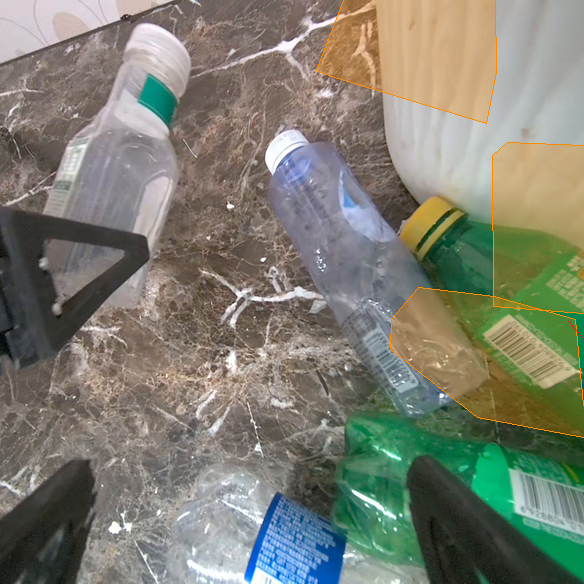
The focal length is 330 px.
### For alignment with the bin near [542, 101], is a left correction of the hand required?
No.

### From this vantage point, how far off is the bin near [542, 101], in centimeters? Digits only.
10.0

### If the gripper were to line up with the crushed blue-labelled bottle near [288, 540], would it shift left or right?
right

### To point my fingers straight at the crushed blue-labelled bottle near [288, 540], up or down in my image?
down

